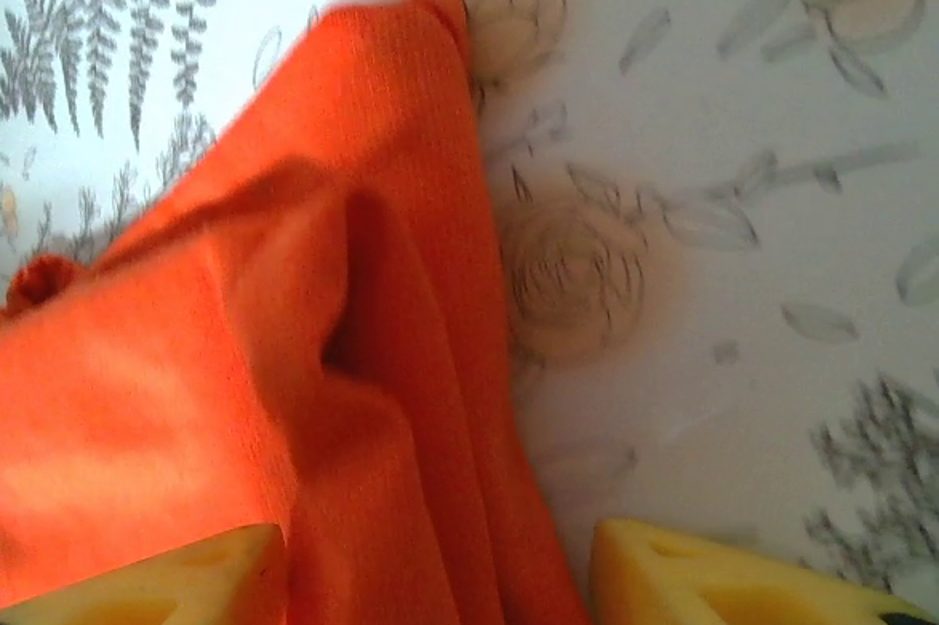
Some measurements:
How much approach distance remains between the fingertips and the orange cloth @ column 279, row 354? Around 0.8cm.
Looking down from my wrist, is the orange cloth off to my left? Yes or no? Yes.
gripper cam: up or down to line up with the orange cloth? Up.
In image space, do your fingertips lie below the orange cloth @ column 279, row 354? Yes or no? Yes.
